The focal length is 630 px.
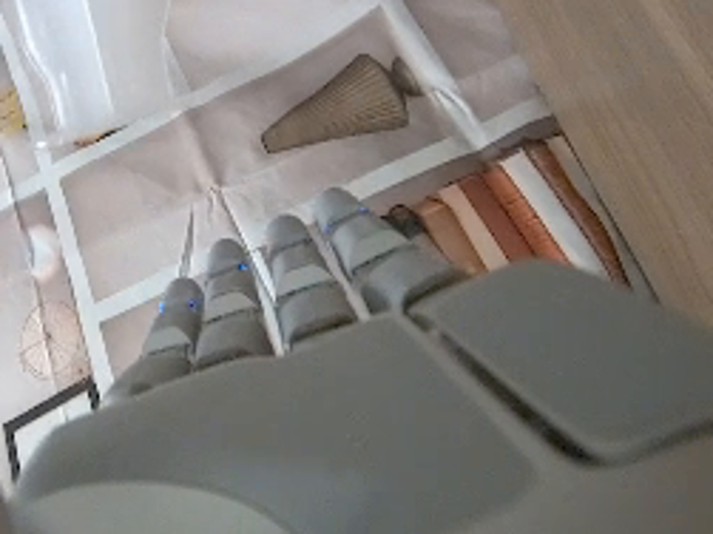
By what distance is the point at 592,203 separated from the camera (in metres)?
0.545

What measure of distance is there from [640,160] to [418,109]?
163 mm

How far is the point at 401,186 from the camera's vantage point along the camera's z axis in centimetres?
55.0

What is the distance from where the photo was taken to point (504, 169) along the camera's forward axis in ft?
1.809

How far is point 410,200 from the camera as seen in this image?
1.792 feet

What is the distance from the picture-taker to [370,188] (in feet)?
1.806

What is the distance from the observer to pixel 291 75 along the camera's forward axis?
0.593 m

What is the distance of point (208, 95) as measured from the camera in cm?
59.2

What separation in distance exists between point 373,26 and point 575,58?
0.559 feet

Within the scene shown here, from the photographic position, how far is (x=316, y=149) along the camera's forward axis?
565mm

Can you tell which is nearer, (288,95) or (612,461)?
(612,461)

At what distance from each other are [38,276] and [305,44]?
32.6 centimetres

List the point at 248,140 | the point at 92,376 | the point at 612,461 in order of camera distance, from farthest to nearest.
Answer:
1. the point at 248,140
2. the point at 92,376
3. the point at 612,461

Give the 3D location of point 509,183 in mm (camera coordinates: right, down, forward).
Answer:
(106, -61, 547)

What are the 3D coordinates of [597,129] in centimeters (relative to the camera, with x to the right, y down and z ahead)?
(15.3, -9.0, 51.1)

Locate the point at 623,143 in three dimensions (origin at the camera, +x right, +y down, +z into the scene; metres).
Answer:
(0.159, -0.076, 0.486)

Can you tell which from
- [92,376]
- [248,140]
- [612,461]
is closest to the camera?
[612,461]

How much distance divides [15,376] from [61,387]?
0.050 metres

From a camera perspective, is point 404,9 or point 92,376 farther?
point 404,9

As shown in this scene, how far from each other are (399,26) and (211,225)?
231mm

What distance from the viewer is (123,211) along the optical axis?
1.836 ft

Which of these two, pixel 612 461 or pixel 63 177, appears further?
pixel 63 177

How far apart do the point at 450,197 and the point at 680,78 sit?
0.575 feet
